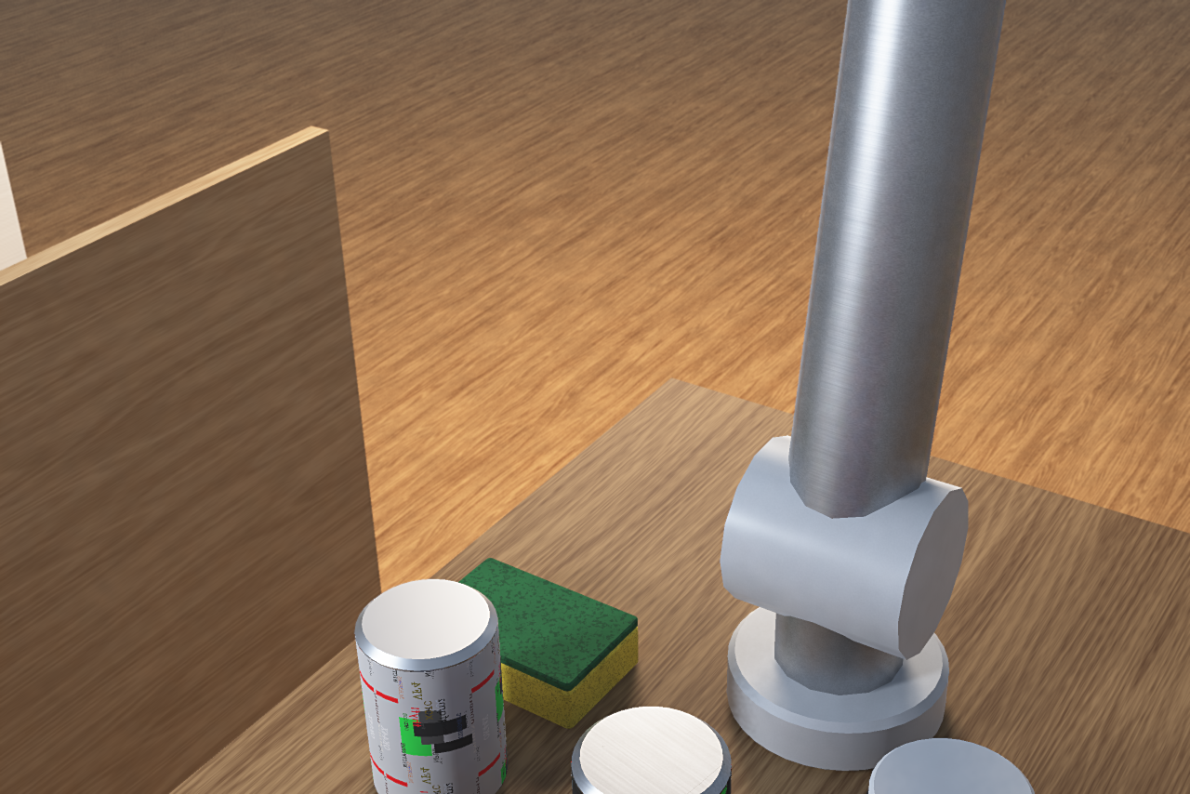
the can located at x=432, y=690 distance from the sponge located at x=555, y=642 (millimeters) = 134
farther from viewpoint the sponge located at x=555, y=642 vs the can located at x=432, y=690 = sponge
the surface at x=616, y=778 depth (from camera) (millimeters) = 722
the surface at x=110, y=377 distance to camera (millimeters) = 1227
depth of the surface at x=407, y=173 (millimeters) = 3694
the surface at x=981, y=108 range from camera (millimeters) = 758
